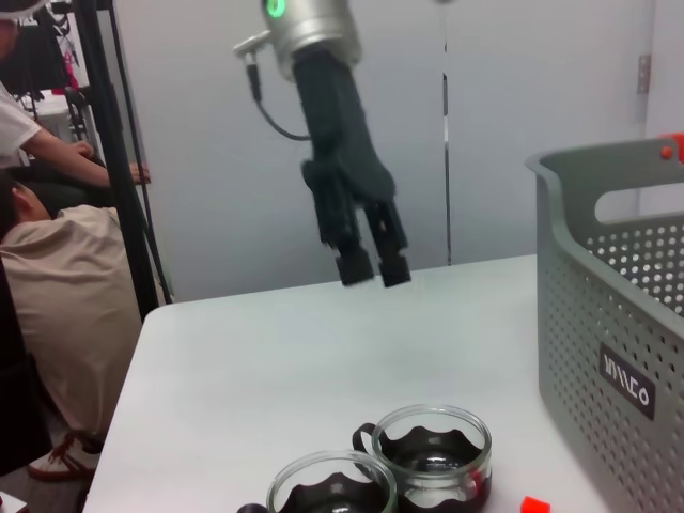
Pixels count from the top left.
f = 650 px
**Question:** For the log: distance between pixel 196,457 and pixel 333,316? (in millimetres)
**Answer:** 243mm

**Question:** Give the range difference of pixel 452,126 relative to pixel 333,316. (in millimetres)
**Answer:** 136mm

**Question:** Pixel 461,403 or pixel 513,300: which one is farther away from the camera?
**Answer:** Pixel 513,300

